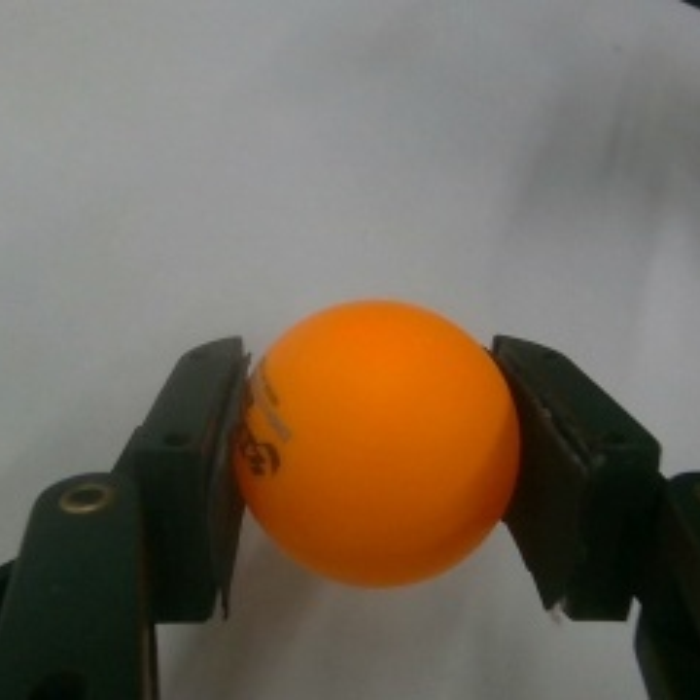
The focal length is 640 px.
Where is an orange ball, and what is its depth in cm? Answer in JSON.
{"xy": [377, 456], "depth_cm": 6.4}
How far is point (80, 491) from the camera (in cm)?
6.9
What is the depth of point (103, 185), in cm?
16.9
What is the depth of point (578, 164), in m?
0.224
